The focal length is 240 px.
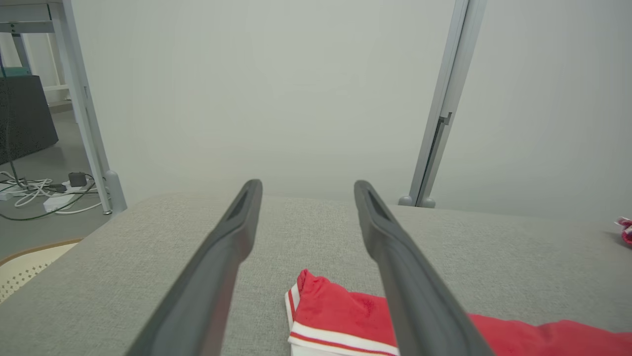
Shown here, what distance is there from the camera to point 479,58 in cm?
59.9

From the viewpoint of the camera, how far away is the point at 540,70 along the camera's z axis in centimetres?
59.7

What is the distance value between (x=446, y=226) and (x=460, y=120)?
1.295 ft

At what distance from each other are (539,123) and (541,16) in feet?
0.89

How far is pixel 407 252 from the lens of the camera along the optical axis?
70mm

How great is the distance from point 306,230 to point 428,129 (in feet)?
1.64

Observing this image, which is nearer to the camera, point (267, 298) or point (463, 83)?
point (267, 298)

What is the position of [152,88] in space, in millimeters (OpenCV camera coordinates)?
(-480, -235, 697)

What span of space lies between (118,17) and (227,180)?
0.54 m

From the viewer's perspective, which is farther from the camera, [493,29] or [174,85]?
[174,85]

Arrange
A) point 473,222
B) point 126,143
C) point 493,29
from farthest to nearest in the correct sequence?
point 126,143 > point 493,29 > point 473,222

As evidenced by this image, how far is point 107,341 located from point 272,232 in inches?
8.17

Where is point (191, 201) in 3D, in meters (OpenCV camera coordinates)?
(-0.237, 0.062, 0.455)

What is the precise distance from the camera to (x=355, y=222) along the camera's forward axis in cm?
39.5

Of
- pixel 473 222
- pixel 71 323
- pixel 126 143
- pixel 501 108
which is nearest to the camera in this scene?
pixel 71 323

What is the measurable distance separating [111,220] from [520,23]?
0.96 metres

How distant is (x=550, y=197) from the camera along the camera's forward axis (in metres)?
0.73

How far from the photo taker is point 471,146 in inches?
27.11

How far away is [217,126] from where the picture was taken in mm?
727

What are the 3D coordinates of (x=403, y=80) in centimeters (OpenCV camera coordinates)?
(23.0, -23.2, 63.5)

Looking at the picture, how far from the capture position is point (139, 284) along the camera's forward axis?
26.3 centimetres

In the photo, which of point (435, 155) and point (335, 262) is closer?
point (335, 262)

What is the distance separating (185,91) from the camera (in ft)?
2.27
